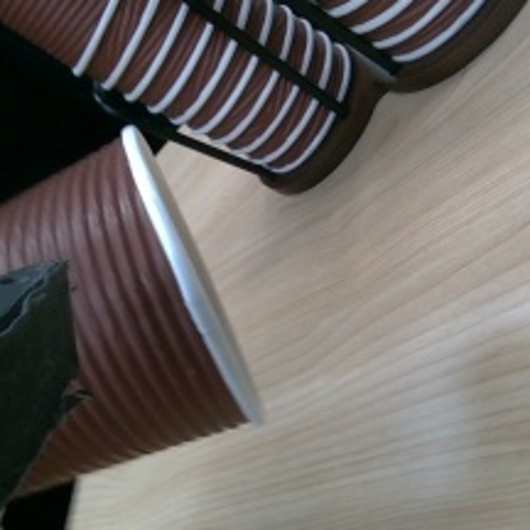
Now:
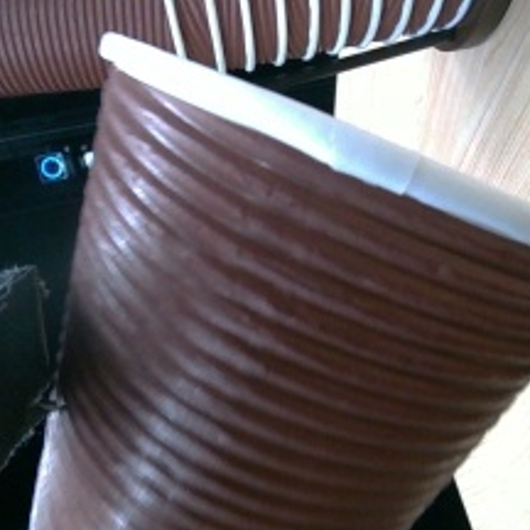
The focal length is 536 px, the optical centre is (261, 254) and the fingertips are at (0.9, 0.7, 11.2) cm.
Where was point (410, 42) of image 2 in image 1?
[246, 163]
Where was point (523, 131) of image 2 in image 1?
[276, 269]
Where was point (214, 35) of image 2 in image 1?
[122, 61]
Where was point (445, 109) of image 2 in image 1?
[238, 218]
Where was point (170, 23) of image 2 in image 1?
[96, 29]
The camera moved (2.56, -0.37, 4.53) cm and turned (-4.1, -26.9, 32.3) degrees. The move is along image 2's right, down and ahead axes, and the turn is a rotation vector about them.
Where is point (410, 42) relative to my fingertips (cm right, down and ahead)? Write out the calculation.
Match in image 1: (246, 163)
Lens distortion: small, but the parallax is too slight for a reliable depth
Depth by eye ≈ 25.7 cm
Right of the camera = (x - centre x) × depth / focal length = (410 - 261) × 25.7 / 536 = 7.1 cm
Down from the camera = (y - centre y) × depth / focal length = (42 - 254) × 25.7 / 536 = -10.2 cm
From the fingertips = (right, down, depth) - fingertips = (7.1, -10.2, 25.7) - (0.9, 0.7, 11.2) = (6.2, -10.9, 14.5) cm
Between the fingers? no
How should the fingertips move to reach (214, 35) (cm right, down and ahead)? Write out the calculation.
Match in image 1: (122, 61)
Lens distortion: small
Corrected for the turn = (122, 61) rotated by (4.1, 26.9, -32.3) degrees = (274, 63)
Parallax in x = 274 - 214 = 60 px
Pixels from centre = 274 - 261 = 13 px
Depth = (focal length × move right - pixels from centre × move ahead) / parallax = (536 × 2.56 - 13 × 4.53) / 60 = (1372.16 - 58.89) / 60 = 1313.27 / 60 = 21.9 cm
Right of the camera = (x - centre x) × depth / focal length = (214 - 261) × 21.9 / 536 = -1.9 cm
Down from the camera = (y - centre y) × depth / focal length = (35 - 254) × 21.9 / 536 = -8.9 cm
From the fingertips = (right, down, depth) - fingertips = (-1.9, -8.9, 21.9) - (0.9, 0.7, 11.2) = (-2.8, -9.6, 10.7) cm
Between the fingers? no
